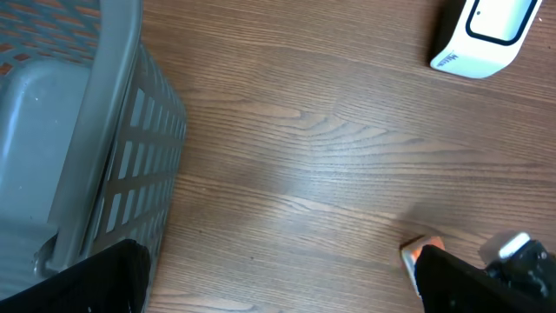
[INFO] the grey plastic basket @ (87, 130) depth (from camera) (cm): 11.5
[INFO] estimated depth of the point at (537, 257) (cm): 24.9
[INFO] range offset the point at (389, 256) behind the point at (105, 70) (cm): 29.3
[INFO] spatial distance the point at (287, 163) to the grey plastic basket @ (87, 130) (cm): 30.5
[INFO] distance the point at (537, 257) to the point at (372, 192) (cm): 19.1
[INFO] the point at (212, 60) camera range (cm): 40.5
